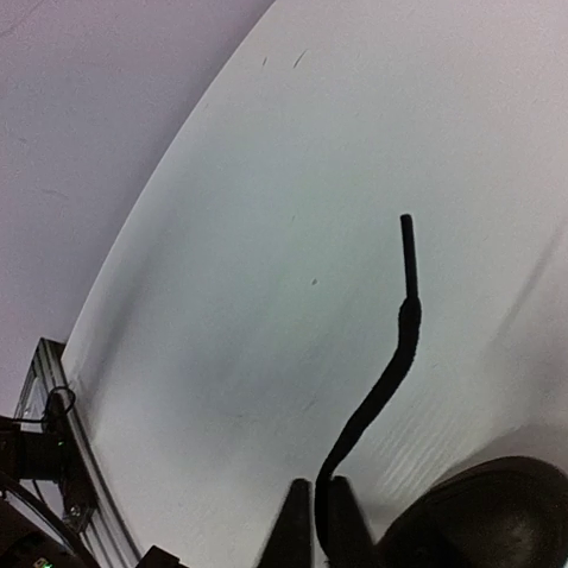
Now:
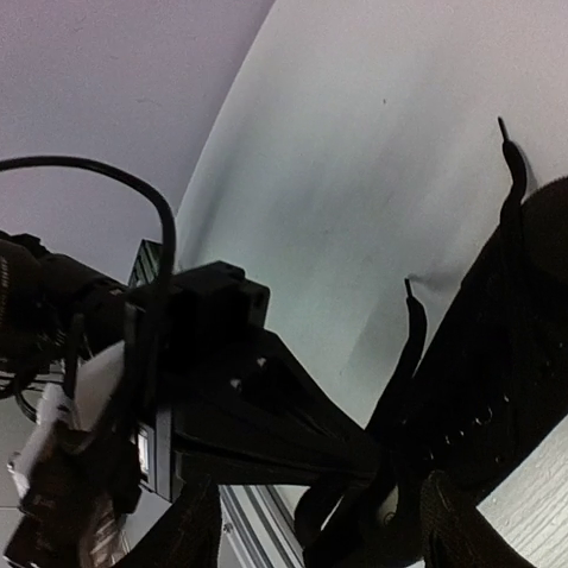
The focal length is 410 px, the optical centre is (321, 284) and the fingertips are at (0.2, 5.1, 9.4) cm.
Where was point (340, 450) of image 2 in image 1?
out of view
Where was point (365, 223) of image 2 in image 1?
[285, 423]
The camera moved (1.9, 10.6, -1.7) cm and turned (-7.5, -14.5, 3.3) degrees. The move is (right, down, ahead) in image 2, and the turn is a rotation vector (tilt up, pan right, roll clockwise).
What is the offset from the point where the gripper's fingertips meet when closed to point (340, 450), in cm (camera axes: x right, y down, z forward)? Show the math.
Same point in image 1: out of view, so can't triangulate
Estimated depth ≈ 14.5 cm
Right of the camera ≈ 0.7 cm
Down from the camera ≈ 6.2 cm
From the fingertips = (right, down, depth) - fingertips = (0.7, 6.2, 14.5) - (0.2, 5.1, 9.4) = (0.5, 1.1, 5.1) cm
Would closing now pinch that exact spot? no
